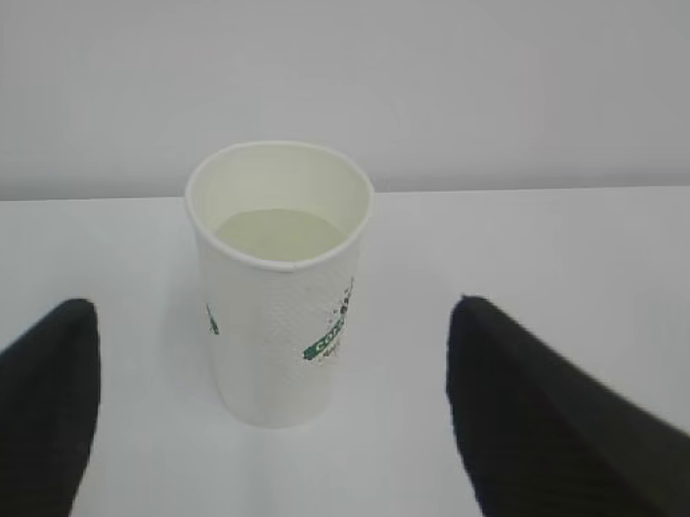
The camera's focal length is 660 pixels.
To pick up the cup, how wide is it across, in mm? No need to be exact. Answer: 64
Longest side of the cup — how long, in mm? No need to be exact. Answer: 131
